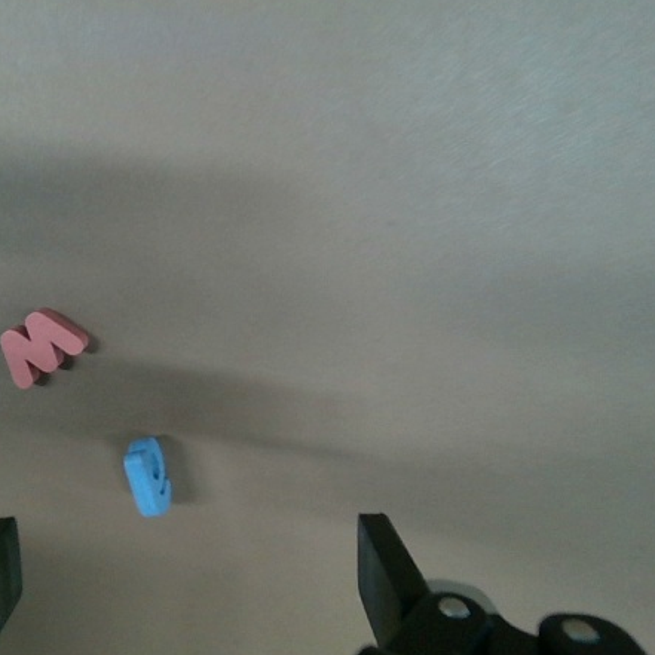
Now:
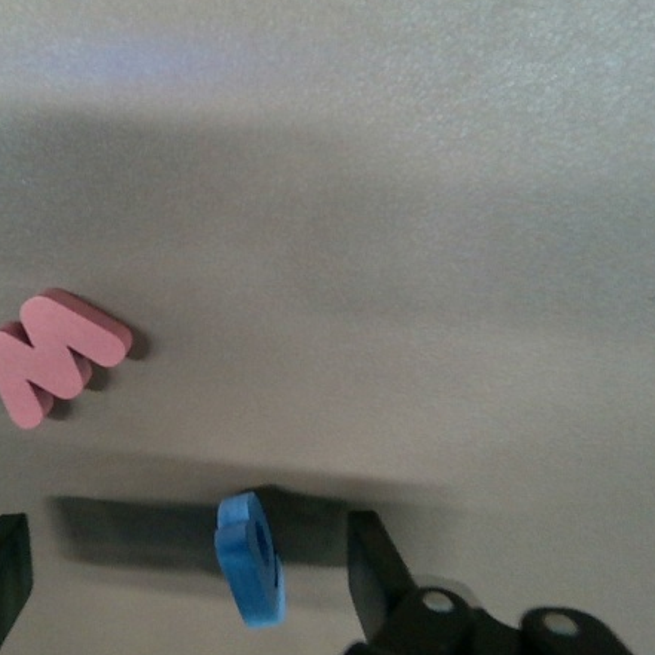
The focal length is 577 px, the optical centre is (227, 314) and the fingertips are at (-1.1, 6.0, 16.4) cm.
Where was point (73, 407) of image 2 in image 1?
[50, 378]
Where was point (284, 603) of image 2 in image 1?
[168, 502]
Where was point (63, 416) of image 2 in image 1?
[44, 383]
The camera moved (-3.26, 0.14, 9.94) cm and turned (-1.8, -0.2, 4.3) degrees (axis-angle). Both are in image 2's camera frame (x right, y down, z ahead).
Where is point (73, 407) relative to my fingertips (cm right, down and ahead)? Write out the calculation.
In image 1: (50, 378)
Lens distortion: small
Without the rotation = (50, 378) rotated by (1.8, 0.2, -4.3) degrees = (57, 373)
Disparity in y = 373 - 407 = -34 px
Pixels from centre = 373 - 314 = 59 px
Depth = (focal length × move down - pixels from centre × move ahead) / disparity = (577 × 0.14 - 59 × 9.94) / (-34) = (80.78 - 586.46) / (-34) = -505.68 / (-34) = 14.9 cm
Right of the camera = (x - centre x) × depth / focal length = (73 - 227) × 14.9 / 577 = -4.0 cm
Down from the camera = (y - centre y) × depth / focal length = (407 - 314) × 14.9 / 577 = 2.4 cm
From the fingertips = (right, down, depth) - fingertips = (-4.0, 2.4, 14.9) - (-1.1, 6.0, 16.4) = (-2.9, -3.6, -1.5) cm
Between the fingers? no
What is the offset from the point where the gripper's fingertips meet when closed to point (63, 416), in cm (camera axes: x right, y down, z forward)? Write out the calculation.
In image 1: (44, 383)
Lens distortion: small
Without the rotation = (44, 383) rotated by (1.8, 0.2, -4.3) degrees = (52, 378)
Disparity in y = 378 - 416 = -38 px
Pixels from centre = 378 - 314 = 64 px
Depth = (focal length × move down - pixels from centre × move ahead) / disparity = (577 × 0.14 - 64 × 9.94) / (-38) = (80.78 - 636.16) / (-38) = -555.38 / (-38) = 14.6 cm
Right of the camera = (x - centre x) × depth / focal length = (63 - 227) × 14.6 / 577 = -4.1 cm
Down from the camera = (y - centre y) × depth / focal length = (416 - 314) × 14.6 / 577 = 2.6 cm
From the fingertips = (right, down, depth) - fingertips = (-4.1, 2.6, 14.6) - (-1.1, 6.0, 16.4) = (-3.0, -3.4, -1.8) cm
Between the fingers? no
